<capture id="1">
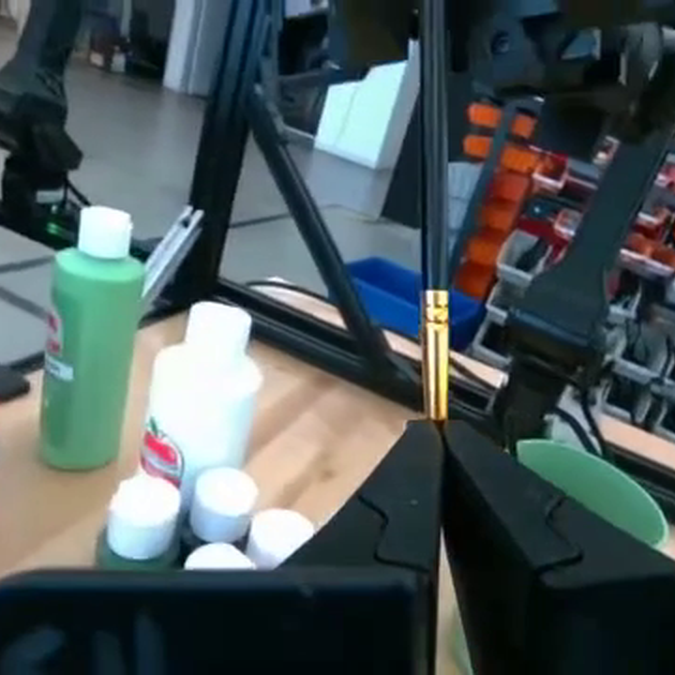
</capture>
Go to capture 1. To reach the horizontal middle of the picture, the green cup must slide left.
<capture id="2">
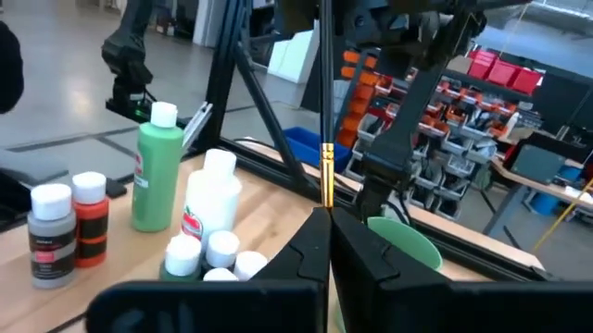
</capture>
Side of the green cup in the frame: right.
